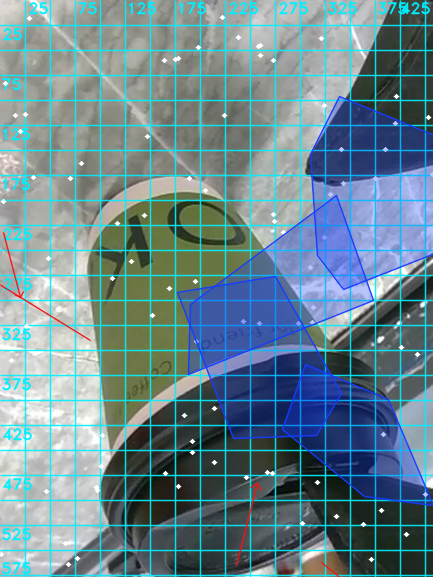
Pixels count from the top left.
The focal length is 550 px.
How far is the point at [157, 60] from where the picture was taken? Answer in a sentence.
The range from the camera to the point at [157, 60] is 177 millimeters.
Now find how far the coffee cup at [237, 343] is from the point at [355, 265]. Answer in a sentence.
The 3D distance between the point at [355, 265] and the coffee cup at [237, 343] comes to 169 millimeters.
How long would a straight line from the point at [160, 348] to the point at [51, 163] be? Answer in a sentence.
The actual distance between the point at [160, 348] and the point at [51, 163] is close to 86 millimeters.
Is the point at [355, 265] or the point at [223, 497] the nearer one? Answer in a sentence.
Comparing the point at [355, 265] and the point at [223, 497], the smaller distance from the camera belongs to the point at [223, 497].
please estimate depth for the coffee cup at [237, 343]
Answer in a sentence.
The camera sees the coffee cup at [237, 343] at a depth of 142 millimeters.
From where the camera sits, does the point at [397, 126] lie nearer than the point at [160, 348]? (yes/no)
Yes.
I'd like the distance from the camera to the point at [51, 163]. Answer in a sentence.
The estimated depth of the point at [51, 163] from the camera is 195 millimeters.
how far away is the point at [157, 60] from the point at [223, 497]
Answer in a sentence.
Going straight from the point at [223, 497] to the point at [157, 60] covers 132 millimeters.
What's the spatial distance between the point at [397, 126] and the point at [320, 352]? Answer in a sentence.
As the crow flies, the point at [397, 126] to the point at [320, 352] is 61 millimeters.
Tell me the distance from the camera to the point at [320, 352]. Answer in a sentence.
In this image, the depth of the point at [320, 352] is roughly 141 millimeters.
